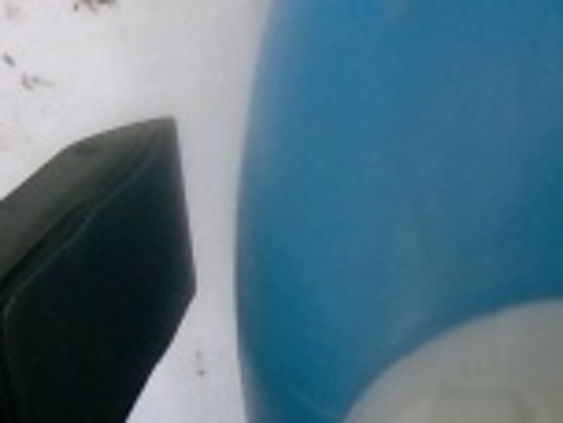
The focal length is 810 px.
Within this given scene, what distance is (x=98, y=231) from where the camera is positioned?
84mm

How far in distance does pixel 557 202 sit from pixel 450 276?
1.1 cm

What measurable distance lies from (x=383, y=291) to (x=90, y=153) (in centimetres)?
4.3

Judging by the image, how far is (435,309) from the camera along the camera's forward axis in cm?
6.6

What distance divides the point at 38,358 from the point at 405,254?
0.033 m

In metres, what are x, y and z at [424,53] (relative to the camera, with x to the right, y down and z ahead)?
(0.012, -0.013, 0.067)

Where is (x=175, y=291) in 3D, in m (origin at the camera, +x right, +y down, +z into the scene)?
(-0.012, 0.010, 0.105)

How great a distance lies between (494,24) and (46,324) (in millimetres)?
47

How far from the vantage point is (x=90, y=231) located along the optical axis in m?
0.083

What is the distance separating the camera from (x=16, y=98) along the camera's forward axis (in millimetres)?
292

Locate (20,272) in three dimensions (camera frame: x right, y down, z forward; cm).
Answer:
(-2.1, 0.5, 7.4)

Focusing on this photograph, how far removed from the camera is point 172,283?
104mm

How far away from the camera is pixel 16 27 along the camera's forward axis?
28.2 centimetres

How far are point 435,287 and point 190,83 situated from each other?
0.216m

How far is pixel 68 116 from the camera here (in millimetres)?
289

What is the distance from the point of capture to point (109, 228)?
8.6 centimetres

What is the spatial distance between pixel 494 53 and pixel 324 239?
0.88 inches

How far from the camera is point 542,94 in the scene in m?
0.064
